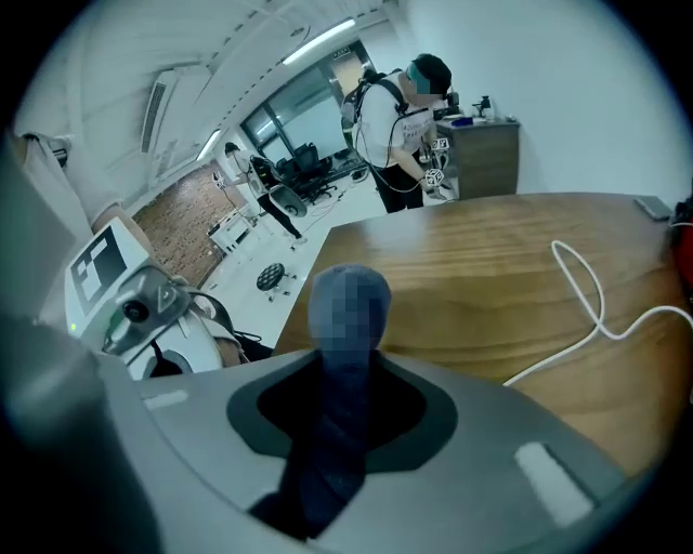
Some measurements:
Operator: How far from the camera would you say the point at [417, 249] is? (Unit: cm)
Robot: 24.4 cm
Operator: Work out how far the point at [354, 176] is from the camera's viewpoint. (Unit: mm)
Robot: 3243 mm
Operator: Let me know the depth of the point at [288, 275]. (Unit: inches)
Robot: 76.0 in
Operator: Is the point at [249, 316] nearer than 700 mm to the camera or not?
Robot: no
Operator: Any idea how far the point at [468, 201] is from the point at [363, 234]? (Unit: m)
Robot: 0.222 m
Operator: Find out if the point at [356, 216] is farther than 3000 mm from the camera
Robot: no
